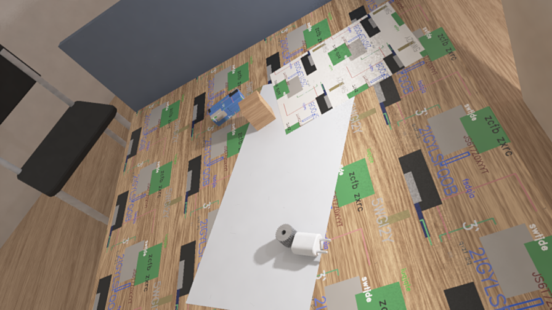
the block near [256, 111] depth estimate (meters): 0.865
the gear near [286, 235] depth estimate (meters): 0.676
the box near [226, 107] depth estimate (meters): 0.961
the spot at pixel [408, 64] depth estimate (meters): 0.778
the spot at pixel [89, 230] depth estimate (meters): 2.218
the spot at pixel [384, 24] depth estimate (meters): 0.878
